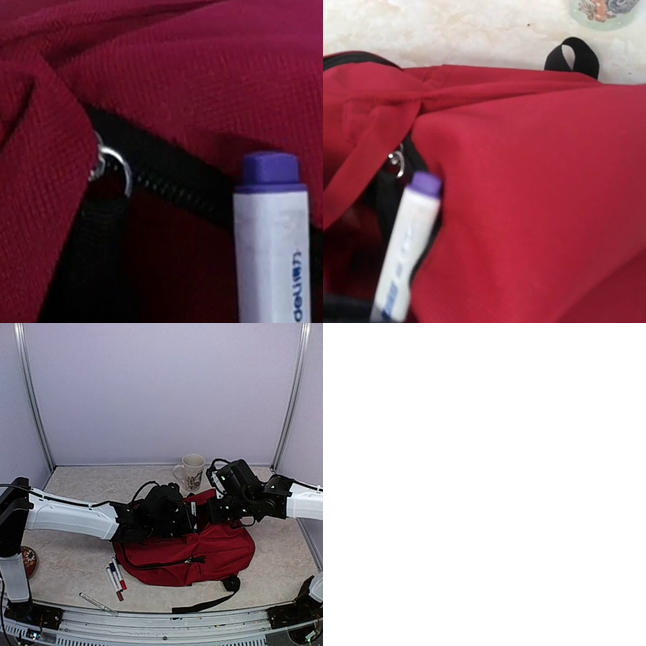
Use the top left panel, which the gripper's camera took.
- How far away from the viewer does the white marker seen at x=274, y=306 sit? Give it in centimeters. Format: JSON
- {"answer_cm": 7.8}
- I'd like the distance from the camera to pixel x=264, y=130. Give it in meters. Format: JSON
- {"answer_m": 0.087}
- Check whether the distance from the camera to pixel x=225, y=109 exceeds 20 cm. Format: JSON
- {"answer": false}
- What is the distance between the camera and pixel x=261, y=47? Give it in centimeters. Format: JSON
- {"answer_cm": 9.4}
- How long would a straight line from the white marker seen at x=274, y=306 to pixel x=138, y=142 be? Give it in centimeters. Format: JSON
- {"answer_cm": 3.8}
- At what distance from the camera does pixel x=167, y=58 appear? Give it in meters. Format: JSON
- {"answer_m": 0.096}
